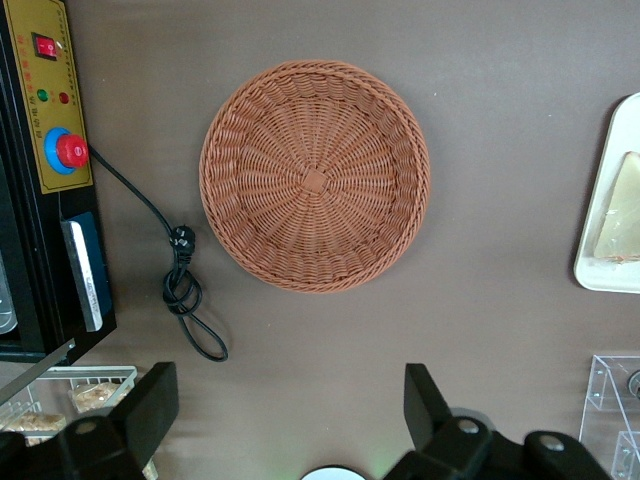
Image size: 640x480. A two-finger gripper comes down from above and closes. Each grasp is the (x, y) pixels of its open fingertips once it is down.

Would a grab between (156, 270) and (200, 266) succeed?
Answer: Yes

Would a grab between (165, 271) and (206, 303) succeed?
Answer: Yes

